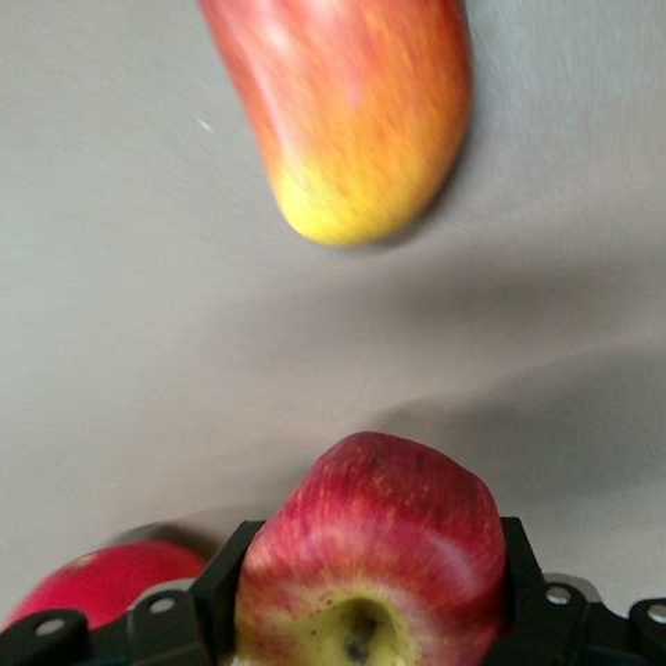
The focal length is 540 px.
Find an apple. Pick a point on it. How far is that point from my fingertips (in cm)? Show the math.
Where the fingertips would meet: at (381, 542), depth ≈ 16.4 cm
Apple: at (378, 565), depth ≈ 12.3 cm
Ahead = object depth - fingertip depth = 12.3 - 16.4 = -4.1 cm
Right of the fingertips ≈ 0.2 cm
Down from the fingertips ≈ -1.0 cm
Total distance = sqrt(ahead^2 + right^2 + down^2) = sqrt((-4.1)^2 + 0.2^2 + (-1.0)^2) = 4.2 cm
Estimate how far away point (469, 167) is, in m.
0.169
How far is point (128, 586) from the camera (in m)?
0.188
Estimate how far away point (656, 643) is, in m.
0.096
